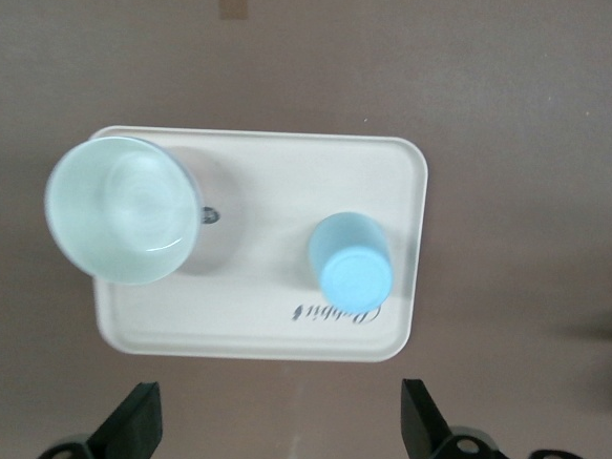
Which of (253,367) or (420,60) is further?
(253,367)

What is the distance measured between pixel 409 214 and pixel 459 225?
0.164 feet

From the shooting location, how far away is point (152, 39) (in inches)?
13.46

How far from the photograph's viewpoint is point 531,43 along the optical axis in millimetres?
345

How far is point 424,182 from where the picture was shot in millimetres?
367

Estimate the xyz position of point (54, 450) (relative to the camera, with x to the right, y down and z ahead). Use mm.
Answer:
(-65, 57, 104)

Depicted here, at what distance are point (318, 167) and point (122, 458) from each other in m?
0.286

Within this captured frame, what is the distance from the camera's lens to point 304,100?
0.355 meters

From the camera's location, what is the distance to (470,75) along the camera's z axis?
351mm

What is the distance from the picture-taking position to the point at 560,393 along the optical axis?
1.411 feet

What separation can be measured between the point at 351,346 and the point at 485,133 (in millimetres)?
240

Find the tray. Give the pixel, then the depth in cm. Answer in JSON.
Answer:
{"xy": [253, 319], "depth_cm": 40.4}

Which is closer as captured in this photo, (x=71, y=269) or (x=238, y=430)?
(x=71, y=269)

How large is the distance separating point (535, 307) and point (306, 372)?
0.243m

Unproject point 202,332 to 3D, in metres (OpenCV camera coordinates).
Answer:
(-0.104, 0.103, 0.407)

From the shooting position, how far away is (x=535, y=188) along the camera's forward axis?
0.377 m

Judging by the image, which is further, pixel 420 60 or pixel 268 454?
pixel 268 454

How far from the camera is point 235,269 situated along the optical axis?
39.2cm
